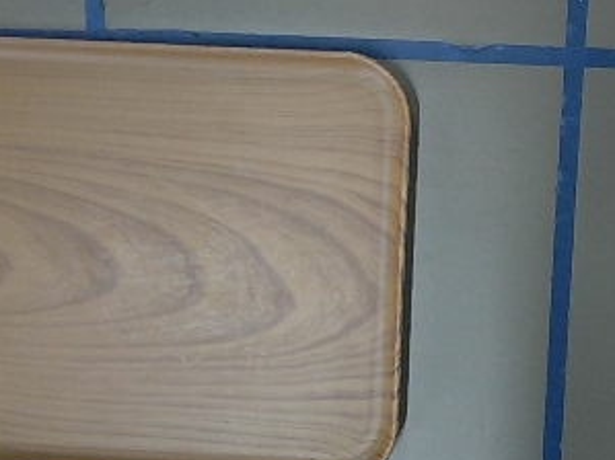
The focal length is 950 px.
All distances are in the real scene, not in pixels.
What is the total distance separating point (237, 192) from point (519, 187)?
5.69 inches

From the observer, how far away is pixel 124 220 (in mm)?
511

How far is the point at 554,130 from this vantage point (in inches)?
18.46

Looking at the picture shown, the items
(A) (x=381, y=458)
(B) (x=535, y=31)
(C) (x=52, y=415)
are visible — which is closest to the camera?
(B) (x=535, y=31)

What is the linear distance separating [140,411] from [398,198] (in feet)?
0.584

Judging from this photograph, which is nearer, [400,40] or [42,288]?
[400,40]

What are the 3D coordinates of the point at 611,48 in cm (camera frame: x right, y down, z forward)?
(15.2, -9.1, 45.8)

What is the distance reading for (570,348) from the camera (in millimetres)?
484

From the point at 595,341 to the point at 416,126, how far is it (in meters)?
0.146

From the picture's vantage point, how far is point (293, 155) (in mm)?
491

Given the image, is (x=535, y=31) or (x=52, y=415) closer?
(x=535, y=31)

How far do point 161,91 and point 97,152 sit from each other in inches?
1.82

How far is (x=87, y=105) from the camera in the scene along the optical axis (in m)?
0.506

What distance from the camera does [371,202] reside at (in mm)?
488

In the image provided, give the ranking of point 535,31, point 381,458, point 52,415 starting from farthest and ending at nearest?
point 52,415 → point 381,458 → point 535,31

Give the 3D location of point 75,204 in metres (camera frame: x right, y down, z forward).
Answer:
(-0.118, -0.014, 0.514)

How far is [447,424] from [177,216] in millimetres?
177

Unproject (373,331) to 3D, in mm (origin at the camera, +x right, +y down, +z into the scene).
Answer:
(34, 53, 498)

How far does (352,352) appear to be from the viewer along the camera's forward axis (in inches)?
19.73

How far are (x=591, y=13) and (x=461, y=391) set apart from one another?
206 mm

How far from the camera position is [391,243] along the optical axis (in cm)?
48.9

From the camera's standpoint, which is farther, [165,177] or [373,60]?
[165,177]

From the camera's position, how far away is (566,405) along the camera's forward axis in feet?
1.604
